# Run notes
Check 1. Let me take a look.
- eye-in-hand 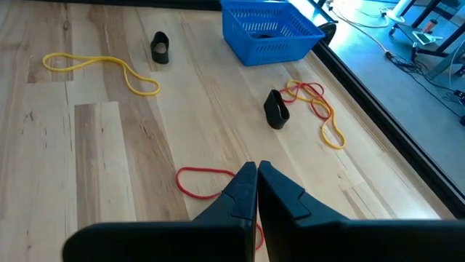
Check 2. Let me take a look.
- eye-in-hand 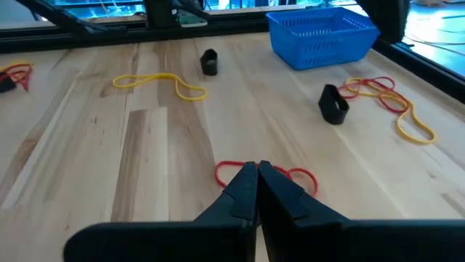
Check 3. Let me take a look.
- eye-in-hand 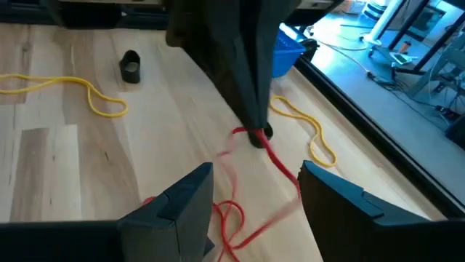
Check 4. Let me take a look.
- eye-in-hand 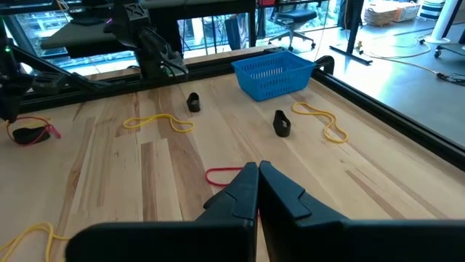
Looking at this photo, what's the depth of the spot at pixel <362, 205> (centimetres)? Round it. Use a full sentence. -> From the look of it, the spot at pixel <362, 205> is 28cm from the camera.
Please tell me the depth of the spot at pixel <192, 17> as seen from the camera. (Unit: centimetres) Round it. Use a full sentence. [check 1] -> Looking through the camera, the spot at pixel <192, 17> is about 43cm away.
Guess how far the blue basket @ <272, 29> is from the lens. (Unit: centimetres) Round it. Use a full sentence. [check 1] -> From where the picture was taken, the blue basket @ <272, 29> is about 46cm away.
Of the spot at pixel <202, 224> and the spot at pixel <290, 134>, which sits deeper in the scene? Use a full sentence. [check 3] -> Comparing the spot at pixel <290, 134> and the spot at pixel <202, 224>, the more distant object is the spot at pixel <290, 134>.
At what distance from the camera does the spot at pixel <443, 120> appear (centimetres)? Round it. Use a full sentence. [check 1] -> The image puts the spot at pixel <443, 120> at a depth of 203cm.
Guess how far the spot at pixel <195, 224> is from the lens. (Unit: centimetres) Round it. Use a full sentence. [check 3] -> Seen from the camera, the spot at pixel <195, 224> lies at a depth of 7cm.
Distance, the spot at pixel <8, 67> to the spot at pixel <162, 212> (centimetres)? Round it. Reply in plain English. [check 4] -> Straight-line distance, the spot at pixel <8, 67> to the spot at pixel <162, 212>: 34cm.
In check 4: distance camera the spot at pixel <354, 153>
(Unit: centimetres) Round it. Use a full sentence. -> The estimated depth of the spot at pixel <354, 153> from the camera is 35cm.
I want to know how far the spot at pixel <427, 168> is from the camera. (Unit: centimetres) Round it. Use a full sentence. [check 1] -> The scene depth at the spot at pixel <427, 168> is 32cm.
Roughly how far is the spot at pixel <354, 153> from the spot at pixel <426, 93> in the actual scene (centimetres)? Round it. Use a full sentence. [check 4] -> The distance from the spot at pixel <354, 153> to the spot at pixel <426, 93> is 242cm.
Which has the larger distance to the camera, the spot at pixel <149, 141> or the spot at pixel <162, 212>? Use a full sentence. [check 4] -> Depth comparison of the spot at pixel <149, 141> and the spot at pixel <162, 212>: the farther is the spot at pixel <149, 141>.
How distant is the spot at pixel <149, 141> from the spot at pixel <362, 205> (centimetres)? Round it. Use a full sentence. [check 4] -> The 3D distance between the spot at pixel <362, 205> and the spot at pixel <149, 141> comes to 33cm.
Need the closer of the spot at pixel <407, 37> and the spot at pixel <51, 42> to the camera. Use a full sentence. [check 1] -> Of the spot at pixel <407, 37> and the spot at pixel <51, 42>, nearest the camera position is the spot at pixel <51, 42>.
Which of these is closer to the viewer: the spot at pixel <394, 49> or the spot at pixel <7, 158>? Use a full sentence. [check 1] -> Depth-wise, of the spot at pixel <394, 49> and the spot at pixel <7, 158>, the nearer is the spot at pixel <7, 158>.
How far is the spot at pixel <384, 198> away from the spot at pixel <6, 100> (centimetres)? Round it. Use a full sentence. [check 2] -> A string stretched from the spot at pixel <384, 198> to the spot at pixel <6, 100> would measure 44cm.
